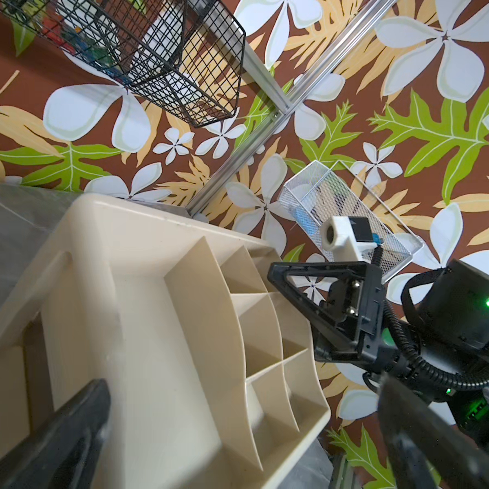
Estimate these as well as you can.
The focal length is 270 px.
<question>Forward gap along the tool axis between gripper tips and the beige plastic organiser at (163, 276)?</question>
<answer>Approximately 142 mm.</answer>
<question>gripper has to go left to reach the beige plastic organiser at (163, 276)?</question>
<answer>Yes.</answer>
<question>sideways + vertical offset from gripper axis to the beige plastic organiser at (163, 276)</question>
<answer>69 mm left and 47 mm down.</answer>
